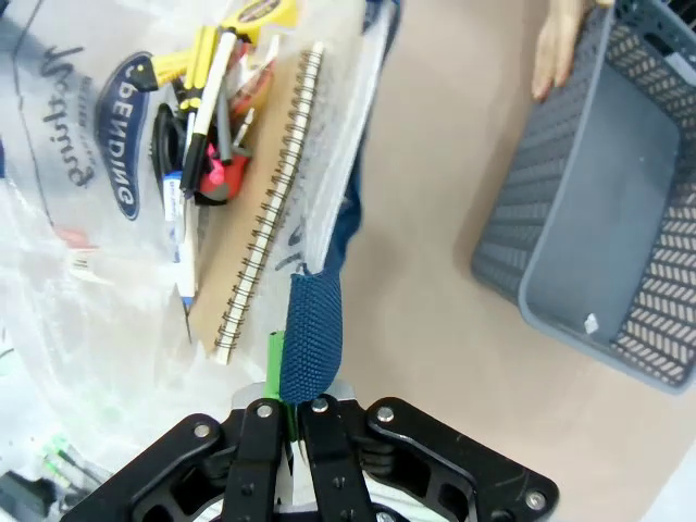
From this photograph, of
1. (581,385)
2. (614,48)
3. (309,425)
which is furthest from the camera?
(581,385)

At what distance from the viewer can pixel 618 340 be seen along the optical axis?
0.353 m

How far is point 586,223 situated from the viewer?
13.47 inches

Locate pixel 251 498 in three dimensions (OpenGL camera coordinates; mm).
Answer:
(-21, -49, -73)

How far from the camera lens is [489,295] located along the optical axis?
36.0cm

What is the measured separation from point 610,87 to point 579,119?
193 millimetres

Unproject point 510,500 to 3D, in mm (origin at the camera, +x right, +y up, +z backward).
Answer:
(35, -51, -71)

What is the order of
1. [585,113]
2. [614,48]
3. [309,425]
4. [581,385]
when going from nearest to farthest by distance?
[309,425]
[585,113]
[614,48]
[581,385]

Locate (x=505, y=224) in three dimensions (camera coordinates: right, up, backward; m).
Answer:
(0.123, 0.034, -0.294)

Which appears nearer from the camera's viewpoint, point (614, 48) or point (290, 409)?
point (290, 409)

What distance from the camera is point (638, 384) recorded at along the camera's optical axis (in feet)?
1.171

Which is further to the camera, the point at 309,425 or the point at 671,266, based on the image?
the point at 671,266

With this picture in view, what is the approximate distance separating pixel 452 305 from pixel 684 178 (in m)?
0.301

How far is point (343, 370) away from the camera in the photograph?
37.8 cm

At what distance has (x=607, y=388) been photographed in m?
0.360

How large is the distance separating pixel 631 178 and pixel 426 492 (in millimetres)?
394

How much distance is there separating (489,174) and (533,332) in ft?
0.521

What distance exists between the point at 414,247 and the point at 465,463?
0.284m

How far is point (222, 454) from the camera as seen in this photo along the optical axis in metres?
0.094

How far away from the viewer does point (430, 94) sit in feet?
1.117

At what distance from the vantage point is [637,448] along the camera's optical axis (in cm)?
36.5

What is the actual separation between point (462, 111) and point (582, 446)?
0.389 m

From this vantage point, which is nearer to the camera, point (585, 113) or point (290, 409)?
point (290, 409)
